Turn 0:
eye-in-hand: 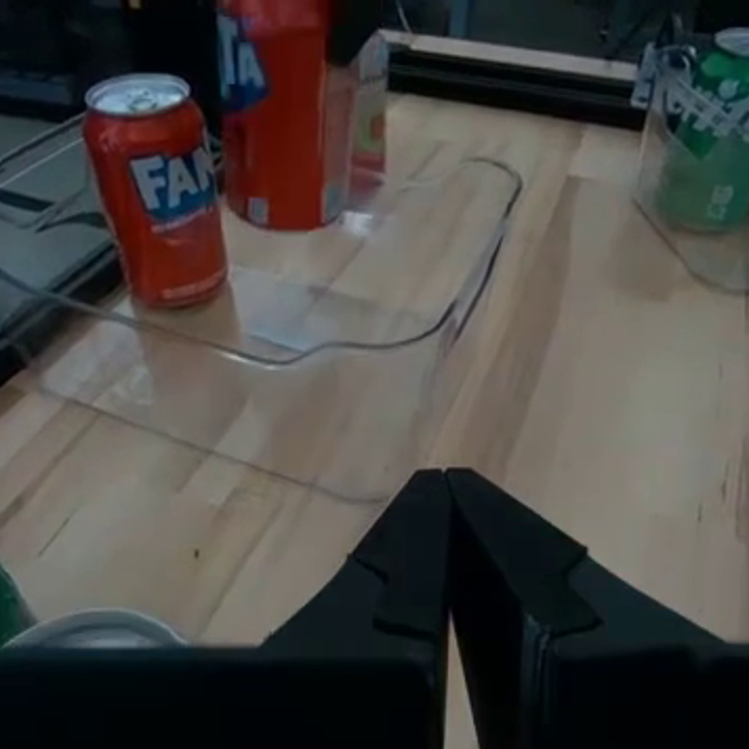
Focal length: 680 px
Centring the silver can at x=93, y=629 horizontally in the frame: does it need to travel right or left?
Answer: right
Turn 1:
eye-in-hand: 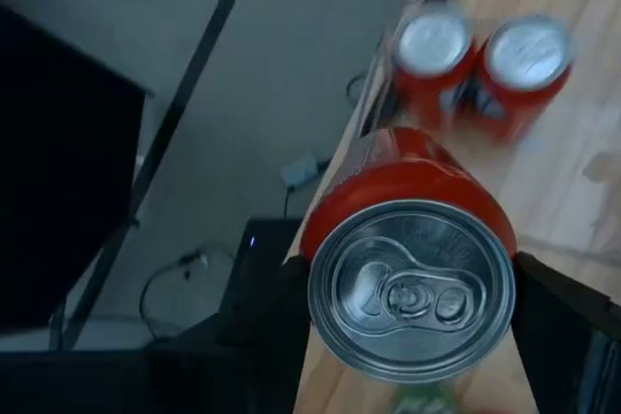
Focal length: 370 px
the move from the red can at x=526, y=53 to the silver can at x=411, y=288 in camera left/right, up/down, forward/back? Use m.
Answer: left 0.096 metres, down 0.124 metres and back 0.153 metres
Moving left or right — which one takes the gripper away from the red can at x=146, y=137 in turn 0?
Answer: right
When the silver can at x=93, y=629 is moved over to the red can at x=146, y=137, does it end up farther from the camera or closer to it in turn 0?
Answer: farther
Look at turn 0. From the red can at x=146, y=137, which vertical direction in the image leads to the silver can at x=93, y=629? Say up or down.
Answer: down
